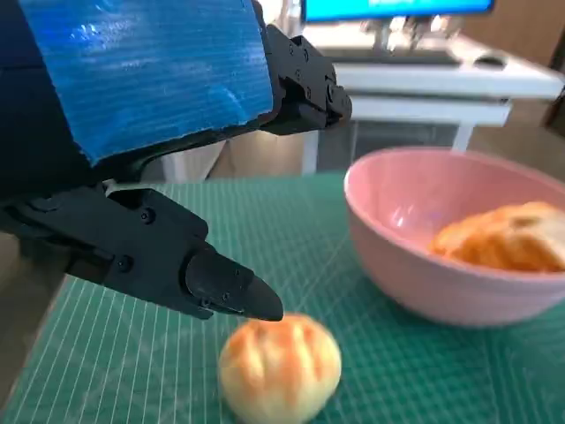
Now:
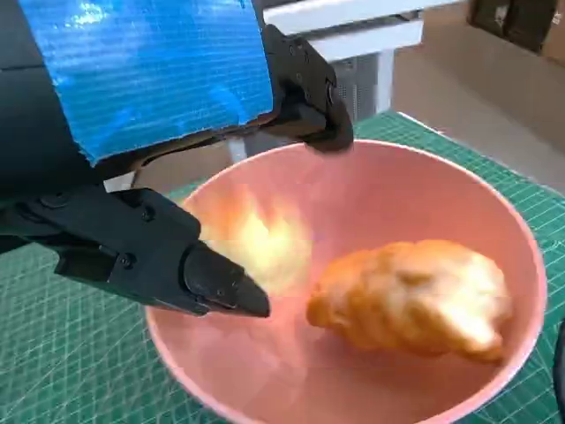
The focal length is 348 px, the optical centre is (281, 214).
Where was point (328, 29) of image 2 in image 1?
[423, 94]
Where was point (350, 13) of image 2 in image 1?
[446, 85]
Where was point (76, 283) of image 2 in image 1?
[235, 212]
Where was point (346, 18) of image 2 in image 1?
[442, 89]
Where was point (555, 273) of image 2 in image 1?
out of view
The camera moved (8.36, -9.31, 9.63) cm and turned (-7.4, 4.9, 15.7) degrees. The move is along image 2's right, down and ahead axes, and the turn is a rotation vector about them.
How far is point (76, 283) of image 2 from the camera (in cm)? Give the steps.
In image 1: (235, 212)
Lens distortion: small
Without the rotation = (235, 212) rotated by (7.4, -4.9, -15.7) degrees = (199, 184)
Parallax in x = 199 - 76 = 123 px
Pixels from centre = 199 - 281 = -82 px
Depth = (focal length · move right - pixels from centre · move ahead) / parallax = (348 · 8.36 - (-82) · 9.63) / 123 = (2909.28 - (-789.66)) / 123 = 3698.94 / 123 = 30.1 cm
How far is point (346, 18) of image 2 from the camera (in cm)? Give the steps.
In image 1: (442, 89)
Lens distortion: small
Without the rotation = (442, 89) rotated by (7.4, -4.9, -15.7) degrees = (370, 4)
Parallax in x = 370 - 346 = 24 px
Pixels from centre = 370 - 281 = 89 px
Depth = (focal length · move right - pixels from centre · move ahead) / parallax = (348 · 8.36 - 89 · 9.63) / 24 = (2909.28 - 857.07) / 24 = 2052.21 / 24 = 85.5 cm
